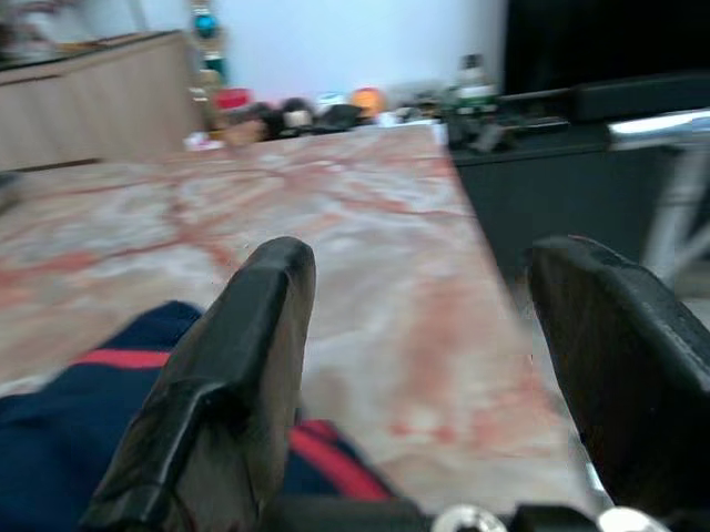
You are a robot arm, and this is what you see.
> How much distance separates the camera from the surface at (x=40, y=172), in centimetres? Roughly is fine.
around 83 centimetres
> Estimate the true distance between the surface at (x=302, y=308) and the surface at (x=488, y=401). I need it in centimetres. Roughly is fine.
around 20 centimetres
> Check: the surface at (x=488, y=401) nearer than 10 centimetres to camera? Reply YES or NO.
NO
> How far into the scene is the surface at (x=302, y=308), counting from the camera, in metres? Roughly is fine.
around 0.08 metres
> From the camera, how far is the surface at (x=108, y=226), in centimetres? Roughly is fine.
around 54 centimetres
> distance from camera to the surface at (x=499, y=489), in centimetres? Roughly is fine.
around 21 centimetres
